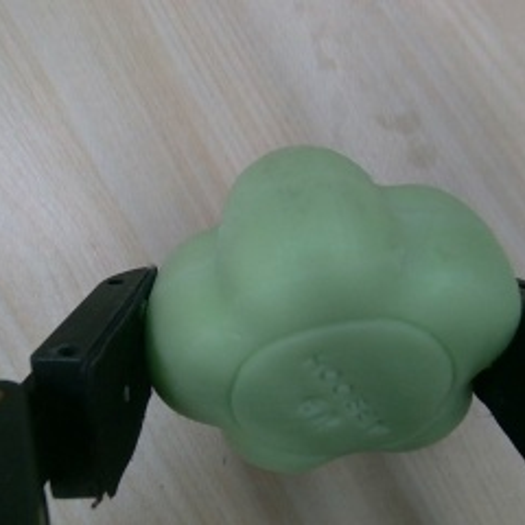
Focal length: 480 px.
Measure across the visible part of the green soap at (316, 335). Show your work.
Actual size ≈ 5.4 cm
Opposite edges: (238, 450), (419, 187)
Apparent size = √((419 − 238)² + (450 − 187)²) = 319 px
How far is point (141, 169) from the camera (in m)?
0.13
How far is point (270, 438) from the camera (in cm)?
7.8
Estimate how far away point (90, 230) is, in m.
0.13
